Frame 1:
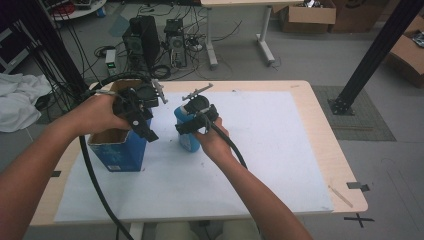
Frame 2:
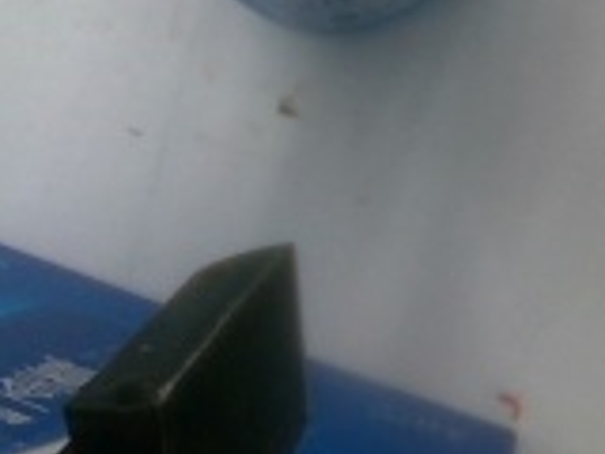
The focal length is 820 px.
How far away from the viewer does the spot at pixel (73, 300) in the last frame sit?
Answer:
About 29.6 centimeters
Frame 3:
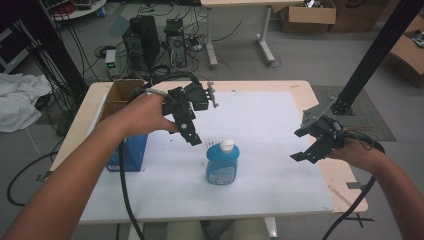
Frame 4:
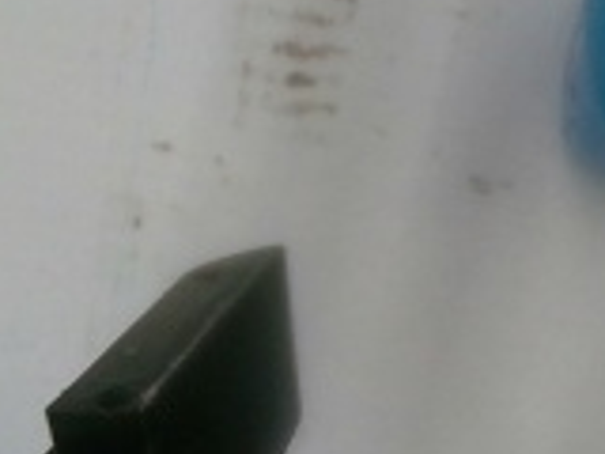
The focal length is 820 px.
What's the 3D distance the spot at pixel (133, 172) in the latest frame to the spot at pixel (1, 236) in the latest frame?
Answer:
About 6.1 centimeters
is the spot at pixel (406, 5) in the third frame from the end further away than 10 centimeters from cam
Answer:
Yes
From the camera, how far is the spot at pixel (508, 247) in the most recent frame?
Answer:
About 30.8 centimeters
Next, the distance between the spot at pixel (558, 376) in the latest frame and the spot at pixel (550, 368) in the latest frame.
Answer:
About 0.4 centimeters
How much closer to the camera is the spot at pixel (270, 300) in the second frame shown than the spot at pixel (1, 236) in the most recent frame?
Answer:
26.7 centimeters
